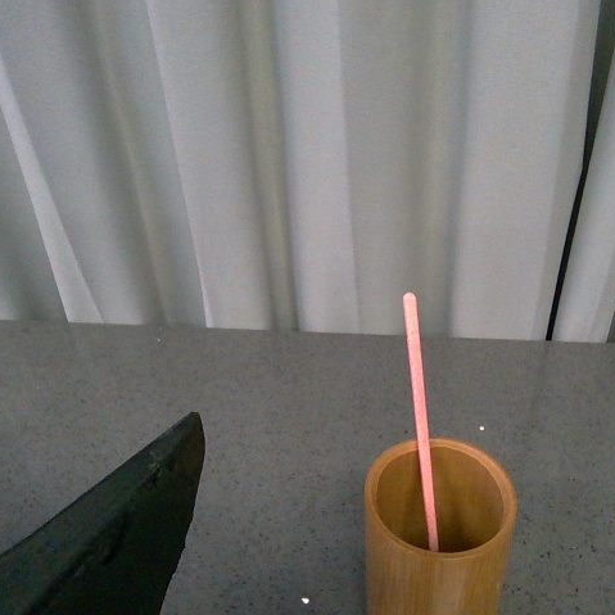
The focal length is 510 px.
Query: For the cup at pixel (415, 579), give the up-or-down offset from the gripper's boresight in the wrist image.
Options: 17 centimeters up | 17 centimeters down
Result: 17 centimeters down
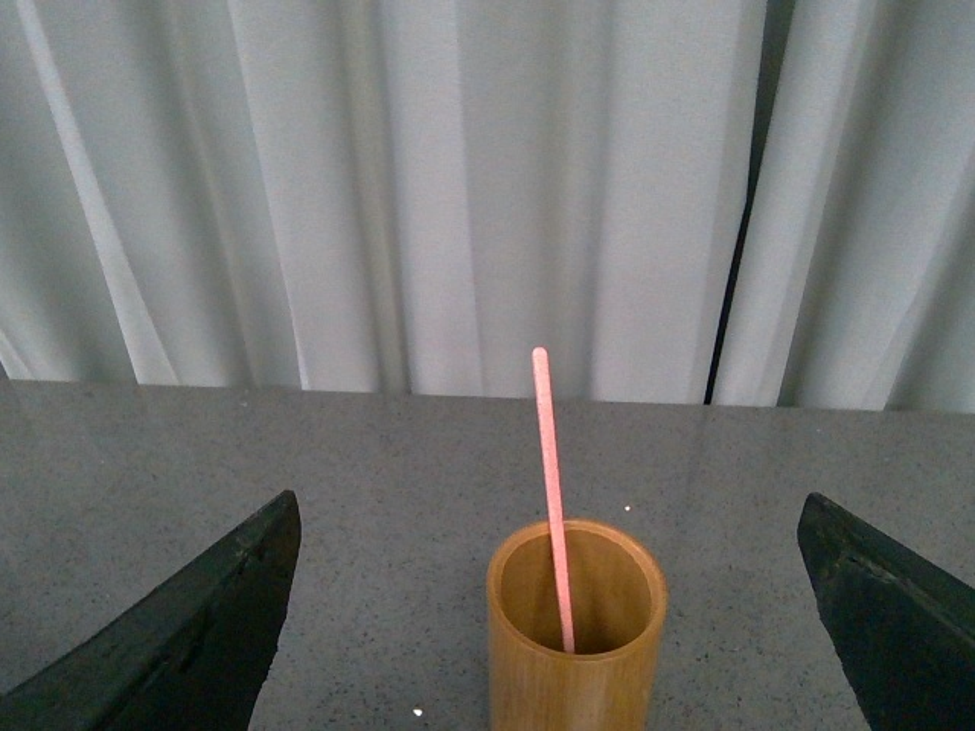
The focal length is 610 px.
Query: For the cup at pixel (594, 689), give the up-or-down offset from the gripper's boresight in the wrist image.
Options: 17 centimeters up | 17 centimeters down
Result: 17 centimeters down
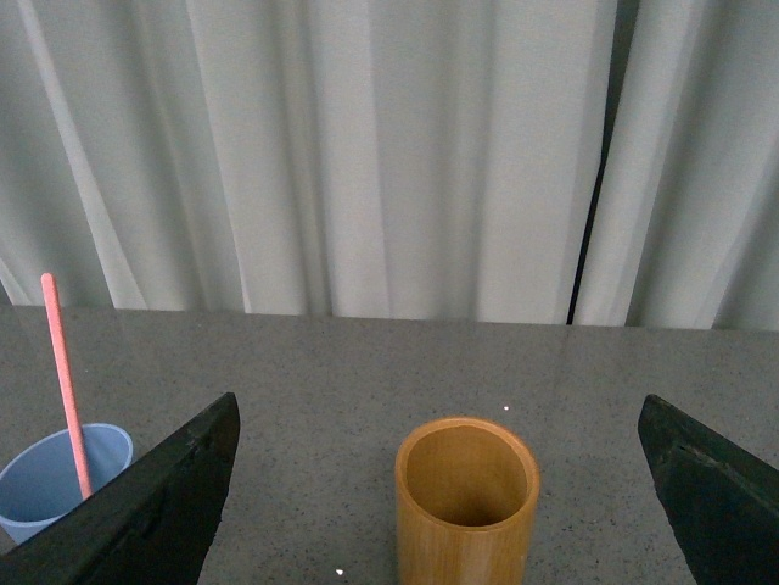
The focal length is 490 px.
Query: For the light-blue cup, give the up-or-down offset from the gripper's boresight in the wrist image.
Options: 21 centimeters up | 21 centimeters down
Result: 21 centimeters down
